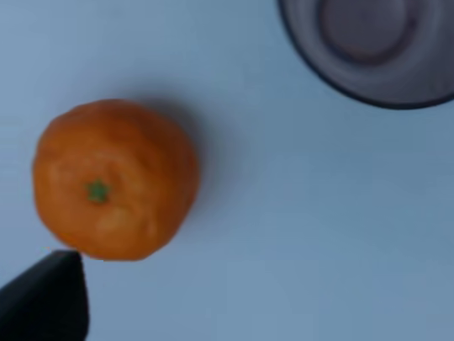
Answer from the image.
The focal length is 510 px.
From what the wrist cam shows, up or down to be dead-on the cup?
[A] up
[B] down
A
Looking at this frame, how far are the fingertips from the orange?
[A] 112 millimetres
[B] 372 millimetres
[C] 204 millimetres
A
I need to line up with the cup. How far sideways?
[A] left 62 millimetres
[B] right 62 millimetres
B
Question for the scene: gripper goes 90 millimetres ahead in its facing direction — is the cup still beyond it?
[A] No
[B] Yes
B
